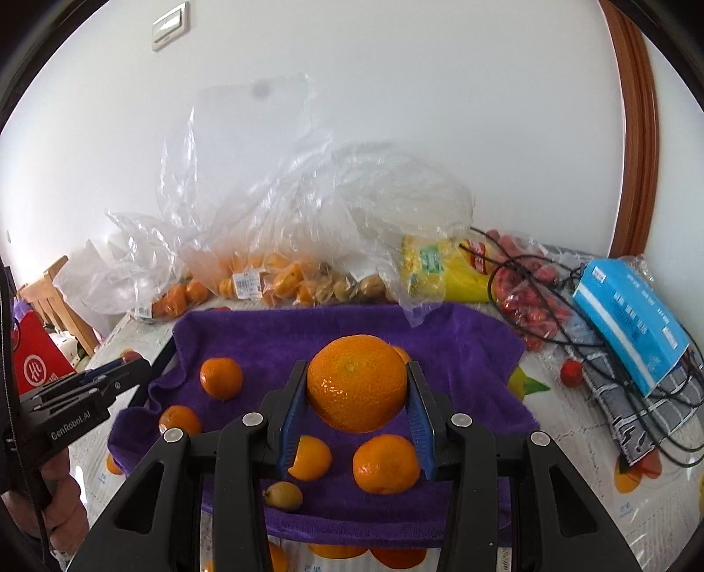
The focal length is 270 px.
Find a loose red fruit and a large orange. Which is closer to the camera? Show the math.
Loose red fruit: pixel (571, 373), depth ≈ 19.0 cm
Large orange: pixel (357, 382), depth ≈ 9.8 cm
Depths: 9.8 < 19.0
Closer to the camera: large orange
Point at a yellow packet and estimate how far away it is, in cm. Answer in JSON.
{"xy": [440, 264], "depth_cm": 30.4}
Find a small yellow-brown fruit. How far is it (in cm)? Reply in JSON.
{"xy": [284, 494], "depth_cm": 14.0}
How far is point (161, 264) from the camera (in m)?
0.26
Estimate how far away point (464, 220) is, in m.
0.20
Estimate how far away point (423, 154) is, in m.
0.34
